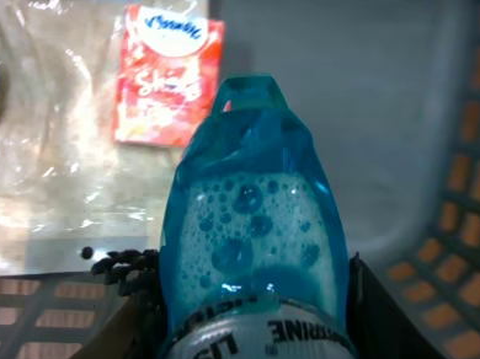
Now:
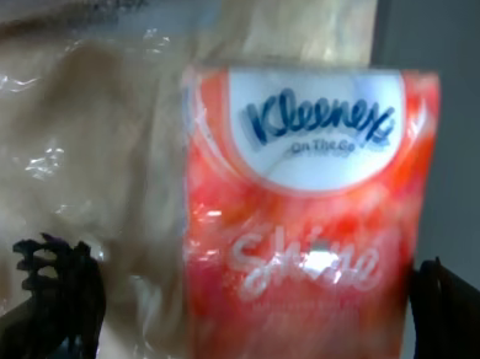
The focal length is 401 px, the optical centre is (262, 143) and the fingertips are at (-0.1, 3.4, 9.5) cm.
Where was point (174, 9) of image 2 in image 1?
out of view
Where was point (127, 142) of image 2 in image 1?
[99, 43]
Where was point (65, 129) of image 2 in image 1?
[75, 31]
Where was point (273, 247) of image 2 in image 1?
[153, 78]
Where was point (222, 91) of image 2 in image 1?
[137, 12]
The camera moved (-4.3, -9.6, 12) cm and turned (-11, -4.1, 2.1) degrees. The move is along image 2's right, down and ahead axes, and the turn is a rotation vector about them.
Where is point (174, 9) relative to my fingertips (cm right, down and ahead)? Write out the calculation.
Match in image 1: out of view, so can't triangulate
Depth by eye ≈ 10.4 cm
Right of the camera = (x - centre x) · depth / focal length = (174 - 262) · 10.4 / 401 = -2.3 cm
Down from the camera = (y - centre y) · depth / focal length = (9 - 143) · 10.4 / 401 = -3.5 cm
Offset = (right, down, depth) - fingertips = (-2.3, -3.5, 10.4) - (-0.1, 3.4, 9.5) = (-2.2, -6.9, 0.9) cm
If I closed now, would that point be between the fingertips? no
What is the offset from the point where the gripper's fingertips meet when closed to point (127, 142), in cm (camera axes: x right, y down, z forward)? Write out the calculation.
Match in image 1: (99, 43)
Lens distortion: small
With the camera's turn undone = (99, 43) rotated by (11, 4.1, -2.1) degrees = (117, -34)
Disparity in y = -34 - 142 = -176 px
Pixels from centre = -34 - 143 = -177 px
Depth = (focal length · move down - pixels from centre · move ahead) / disparity = (401 · (-9.6) - (-177) · 12) / (-176) = (-3849.6 - (-2124)) / (-176) = -1725.6 / (-176) = 9.8 cm
Right of the camera = (x - centre x) · depth / focal length = (127 - 262) · 9.8 / 401 = -3.3 cm
Down from the camera = (y - centre y) · depth / focal length = (142 - 143) · 9.8 / 401 = 0.0 cm
Offset = (right, down, depth) - fingertips = (-3.3, 0.0, 9.8) - (-0.1, 3.4, 9.5) = (-3.2, -3.4, 0.3) cm
If I closed now, would that point be between the fingertips? no
